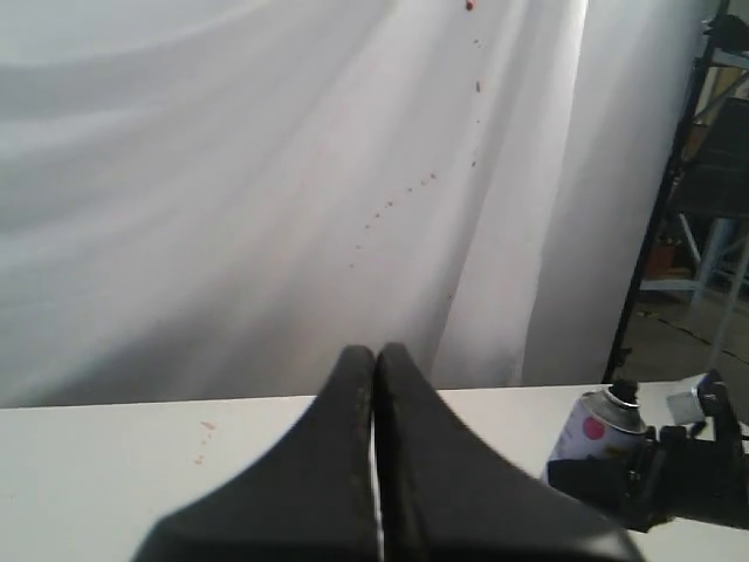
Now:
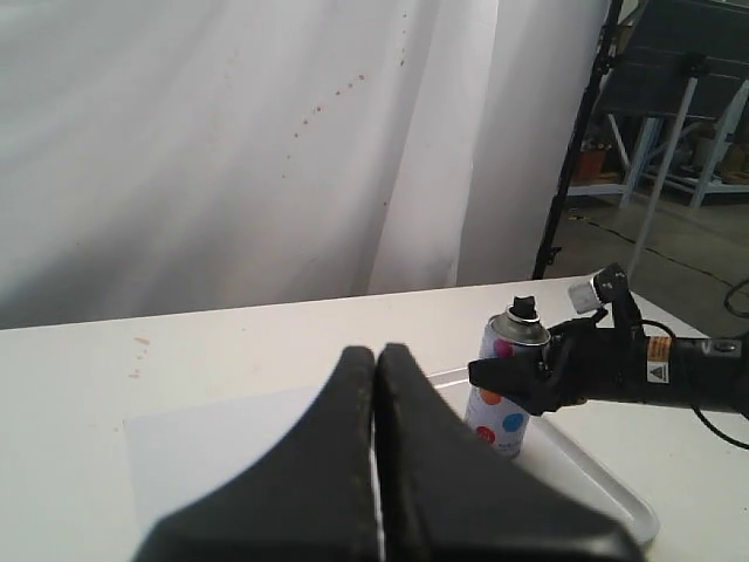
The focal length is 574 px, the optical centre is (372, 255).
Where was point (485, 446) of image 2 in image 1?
on the gripper
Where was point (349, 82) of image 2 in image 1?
[421, 180]
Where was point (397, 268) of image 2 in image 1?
[460, 363]
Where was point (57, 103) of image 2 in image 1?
[153, 194]
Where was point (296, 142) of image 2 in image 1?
[366, 234]
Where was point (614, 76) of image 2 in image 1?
[688, 179]
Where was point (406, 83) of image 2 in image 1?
[476, 182]
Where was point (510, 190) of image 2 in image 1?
[579, 288]
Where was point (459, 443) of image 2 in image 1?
on the gripper
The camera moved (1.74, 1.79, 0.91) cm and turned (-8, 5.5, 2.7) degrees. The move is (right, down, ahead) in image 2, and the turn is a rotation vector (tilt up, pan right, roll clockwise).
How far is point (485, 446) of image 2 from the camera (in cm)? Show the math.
In image 1: it moves with the camera, so can't triangulate
Estimated depth ≈ 7.7 cm
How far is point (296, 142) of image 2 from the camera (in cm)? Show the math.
In image 1: (366, 234)
Lens distortion: small
With the camera's turn undone = (366, 234) rotated by (8, -5.5, -2.7) degrees = (307, 154)
Parallax in y = 154 - 142 = 12 px
Pixels from centre = 154 - 255 = -101 px
Depth = (focal length · move down - pixels from centre · move ahead) / parallax = (574 · 1.79 - (-101) · 0.91) / 12 = (1027.46 - (-91.91)) / 12 = 1119.37 / 12 = 93.3 cm
